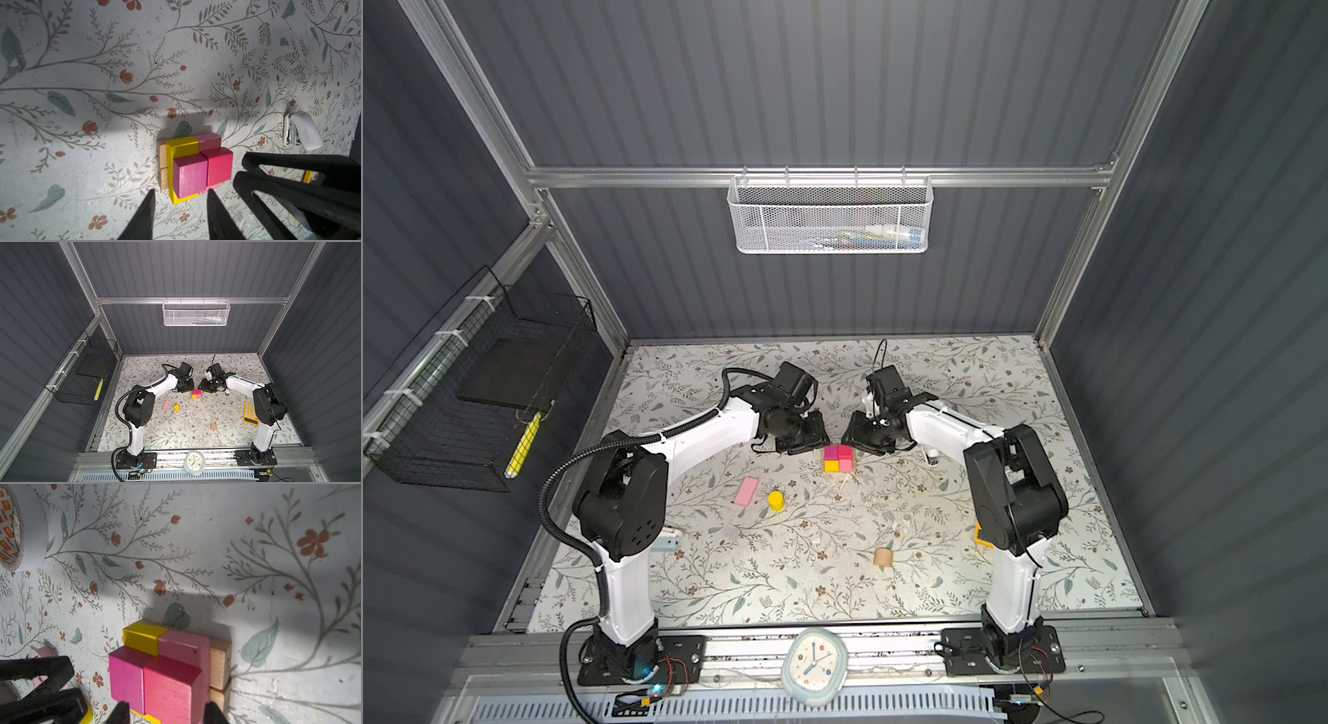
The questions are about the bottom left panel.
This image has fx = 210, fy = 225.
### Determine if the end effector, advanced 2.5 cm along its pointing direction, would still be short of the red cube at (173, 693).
no

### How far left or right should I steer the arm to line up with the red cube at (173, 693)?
right by 0.4 cm

